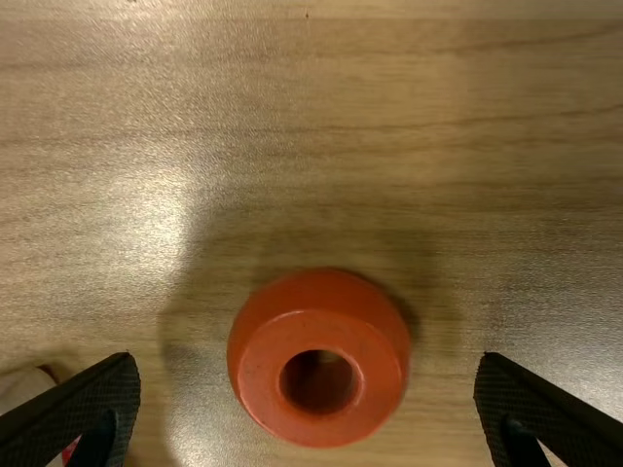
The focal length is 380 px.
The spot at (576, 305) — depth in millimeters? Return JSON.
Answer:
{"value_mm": 97}
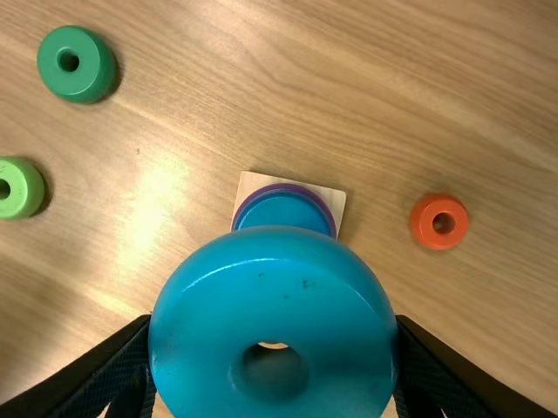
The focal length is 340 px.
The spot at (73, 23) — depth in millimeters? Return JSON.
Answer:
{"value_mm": 274}
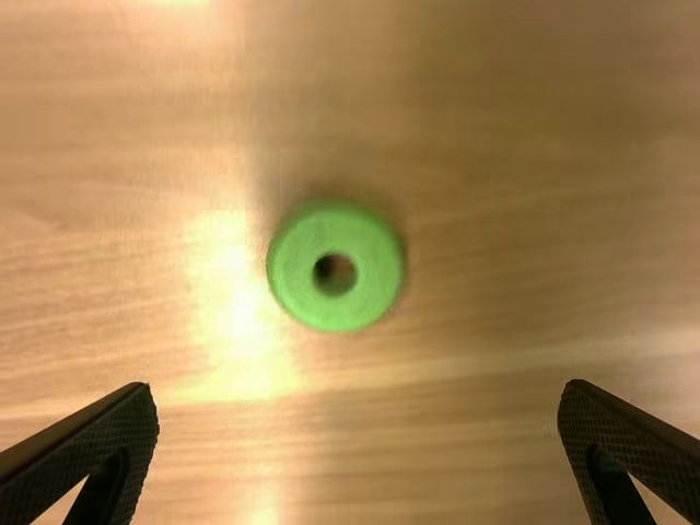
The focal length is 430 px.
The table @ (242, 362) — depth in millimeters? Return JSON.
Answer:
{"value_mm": 193}
